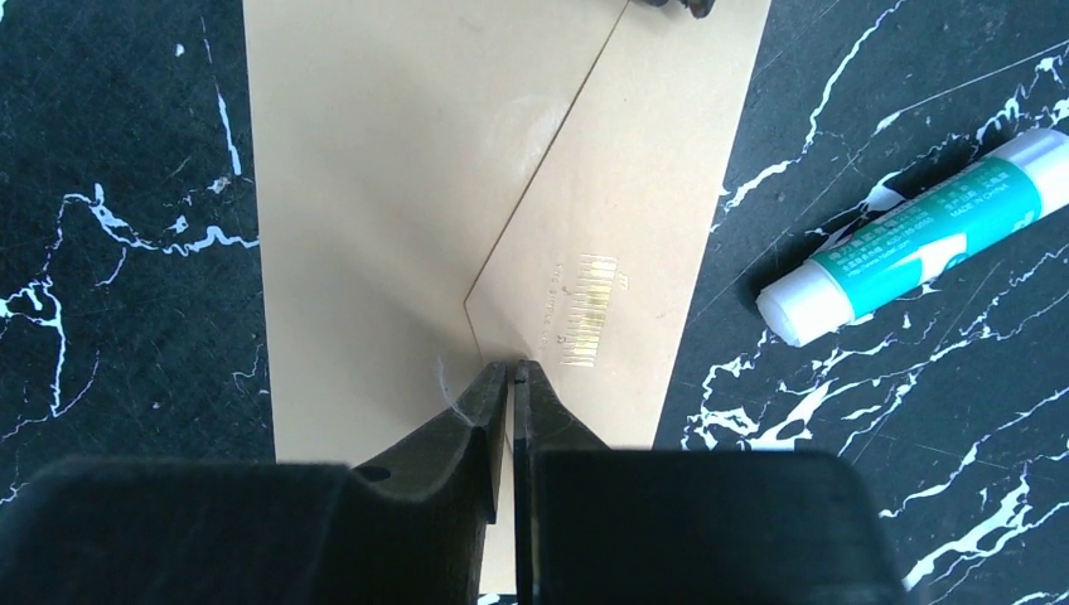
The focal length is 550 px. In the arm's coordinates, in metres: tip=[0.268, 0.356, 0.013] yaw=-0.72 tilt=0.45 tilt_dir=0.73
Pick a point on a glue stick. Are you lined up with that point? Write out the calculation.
Glue stick: at (1011, 188)
Spot straight below the gripper: (506, 366)
Offset right in the image: about 0.116 m
Offset up in the image: about 0.051 m
Image right, in the arm's axes = (cos(yaw), sin(yaw)) = (cos(-0.72), sin(-0.72)) = (0.752, -0.659)
Image up, in the arm's axes = (-sin(yaw), cos(yaw)) = (0.659, 0.752)
Move = offset right * image right + offset up * image up = 0.116 * (0.752, -0.659) + 0.051 * (0.659, 0.752) = (0.121, -0.038) m
Goal = tip + move = (0.268, 0.356) + (0.121, -0.038) = (0.389, 0.318) m
Length of the move = sqrt(0.121^2 + (-0.038)^2) = 0.127 m
Lined up (within 0.02 m)? 0.127 >= 0.02, so no
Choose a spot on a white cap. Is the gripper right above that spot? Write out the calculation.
White cap: at (803, 305)
Spot straight below the gripper: (506, 366)
Offset right in the image: about 0.073 m
Offset up in the image: about 0.023 m
Image right, in the arm's axes = (cos(yaw), sin(yaw)) = (cos(-0.72), sin(-0.72)) = (0.752, -0.659)
Image up, in the arm's axes = (-sin(yaw), cos(yaw)) = (0.659, 0.752)
Move = offset right * image right + offset up * image up = 0.073 * (0.752, -0.659) + 0.023 * (0.659, 0.752) = (0.070, -0.031) m
Goal = tip + move = (0.268, 0.356) + (0.070, -0.031) = (0.338, 0.325) m
Length of the move = sqrt(0.070^2 + (-0.031)^2) = 0.077 m
Lined up (within 0.02 m)? 0.077 >= 0.02, so no
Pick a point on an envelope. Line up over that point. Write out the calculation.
Envelope: at (417, 95)
Spot straight below the gripper: (506, 366)
Offset right in the image: about -0.019 m
Offset up in the image: about 0.070 m
Image right, in the arm's axes = (cos(yaw), sin(yaw)) = (cos(-0.72), sin(-0.72)) = (0.752, -0.659)
Image up, in the arm's axes = (-sin(yaw), cos(yaw)) = (0.659, 0.752)
Move = offset right * image right + offset up * image up = -0.019 * (0.752, -0.659) + 0.070 * (0.659, 0.752) = (0.032, 0.065) m
Goal = tip + move = (0.268, 0.356) + (0.032, 0.065) = (0.300, 0.421) m
Length of the move = sqrt(0.032^2 + 0.065^2) = 0.072 m
Lined up already (within 0.02 m)? 0.072 >= 0.02, so no
